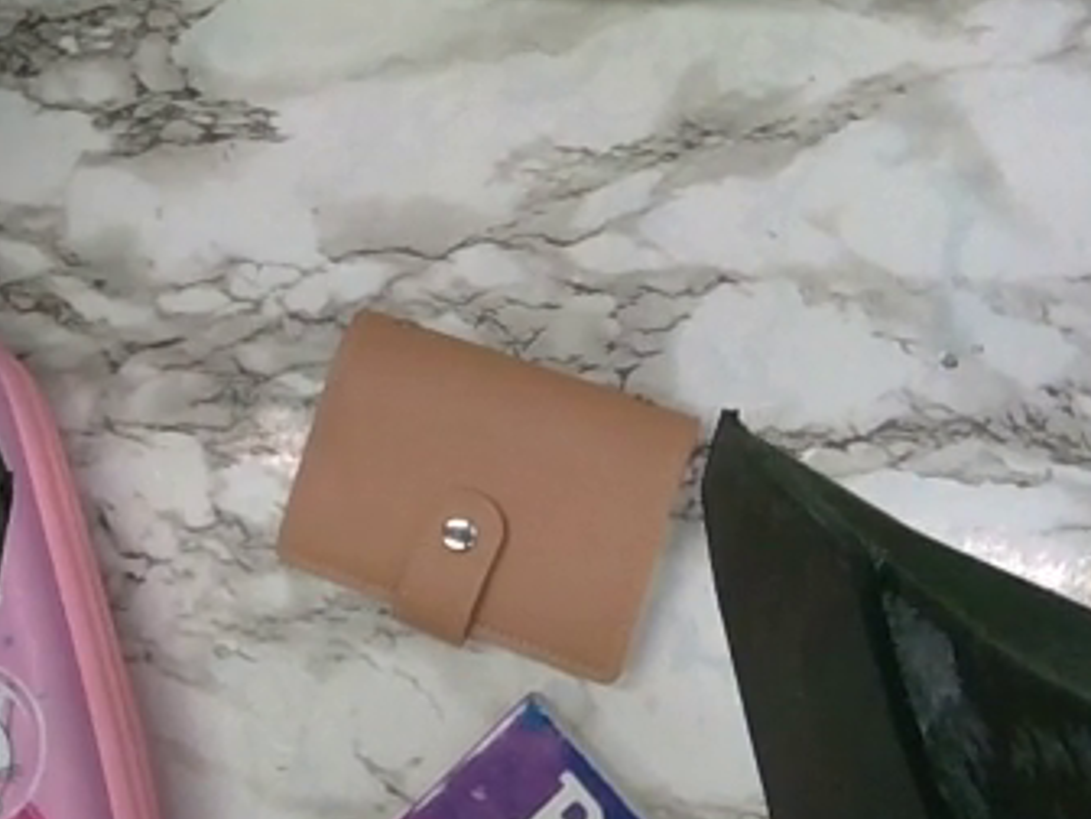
Input: I'd like to know the width of the tan wallet at 485,498. Give it in m.
Output: 0.105
